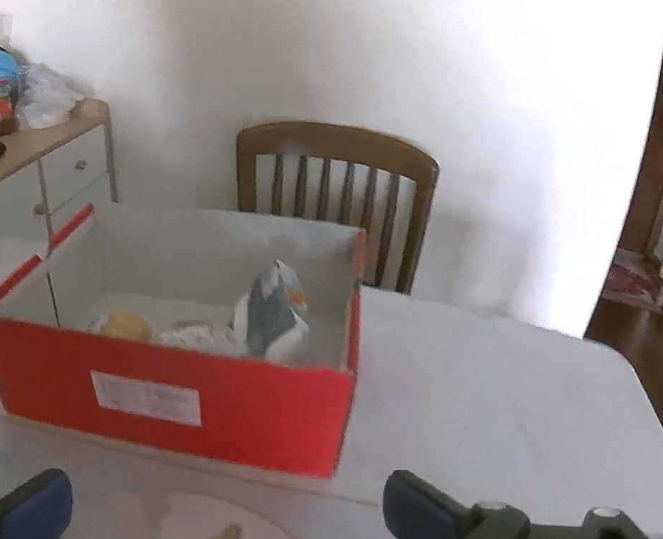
<question>I need to know: is pixel [420, 147] over 0.87 m from the camera? Write 1 for yes and 0 for no.</question>
<answer>1</answer>
<question>Which sits in front relative to the camera, pixel [311, 153] or pixel [537, 356]?</question>
<answer>Pixel [537, 356]</answer>
<question>Give the depth of pixel [379, 467] relative to the camera. In metres, please.</question>
<answer>0.383 m</answer>
<question>Which one is farther, camera-wise: pixel [172, 262] or pixel [349, 38]?</question>
<answer>Pixel [349, 38]</answer>
<question>Estimate the camera's range to pixel [284, 521]. In metres, please.</question>
<answer>0.328 m</answer>
